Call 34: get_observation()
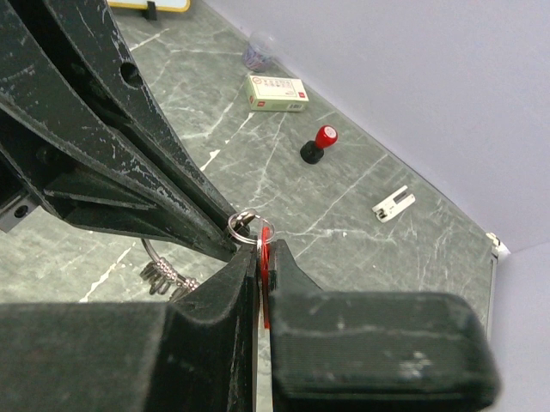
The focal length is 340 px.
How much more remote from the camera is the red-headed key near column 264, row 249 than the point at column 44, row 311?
roughly 3.6 inches
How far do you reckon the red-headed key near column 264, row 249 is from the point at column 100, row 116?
roughly 3.0 inches
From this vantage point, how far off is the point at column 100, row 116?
roughly 4.7 inches
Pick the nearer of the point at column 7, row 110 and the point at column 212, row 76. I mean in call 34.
the point at column 7, row 110
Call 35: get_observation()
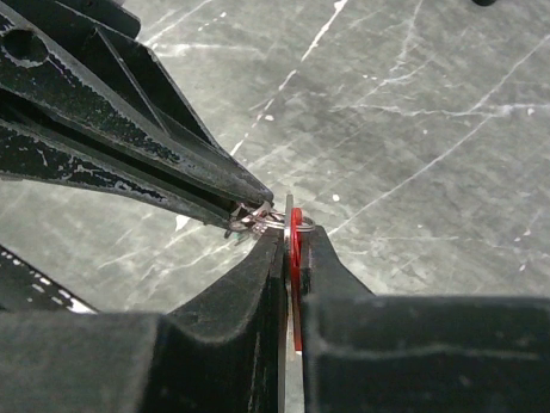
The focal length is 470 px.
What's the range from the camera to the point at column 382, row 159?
roughly 20.1 inches
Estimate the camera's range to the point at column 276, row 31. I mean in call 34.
roughly 27.3 inches
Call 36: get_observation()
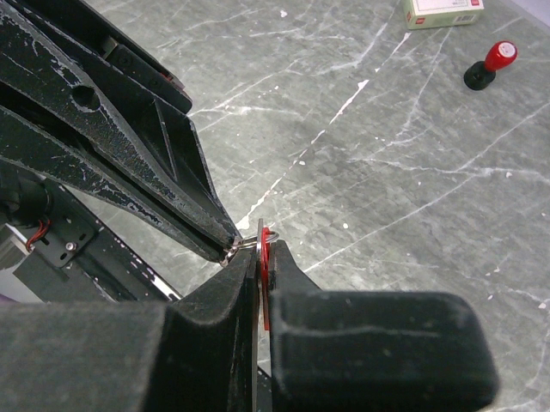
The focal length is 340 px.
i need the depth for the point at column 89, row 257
roughly 18.3 inches
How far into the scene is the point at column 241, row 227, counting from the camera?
roughly 19.0 inches
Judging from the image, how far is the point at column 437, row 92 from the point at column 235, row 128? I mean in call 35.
roughly 9.3 inches
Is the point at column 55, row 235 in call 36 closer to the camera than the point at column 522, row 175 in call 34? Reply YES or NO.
YES
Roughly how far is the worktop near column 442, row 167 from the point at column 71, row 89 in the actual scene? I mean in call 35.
roughly 18.1 inches
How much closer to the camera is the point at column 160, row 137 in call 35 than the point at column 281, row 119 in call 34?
20.2 inches
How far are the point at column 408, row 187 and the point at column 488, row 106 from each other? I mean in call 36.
roughly 7.6 inches
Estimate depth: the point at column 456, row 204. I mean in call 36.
roughly 19.6 inches
